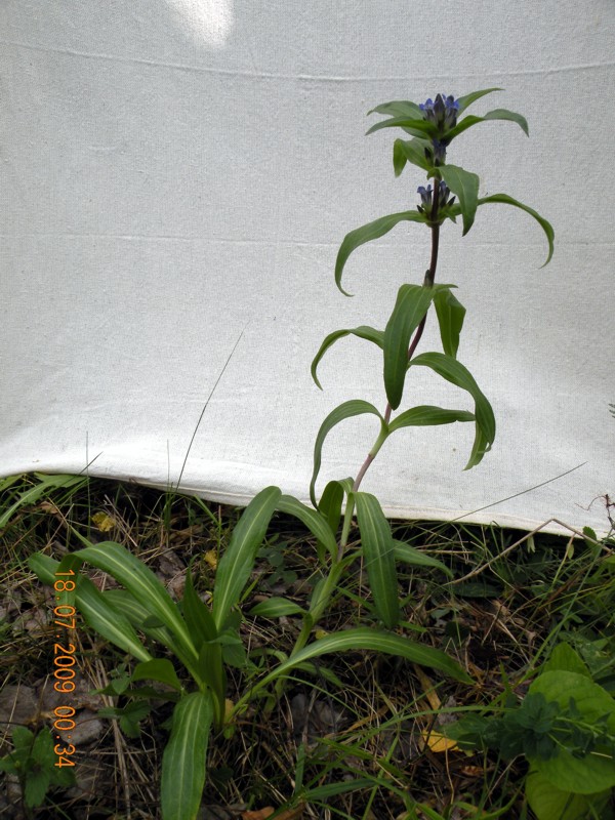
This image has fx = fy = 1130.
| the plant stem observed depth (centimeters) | 73.5 |
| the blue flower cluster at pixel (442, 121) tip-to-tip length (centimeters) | 4.3 |
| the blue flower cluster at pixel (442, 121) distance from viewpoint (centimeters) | 69.1 |
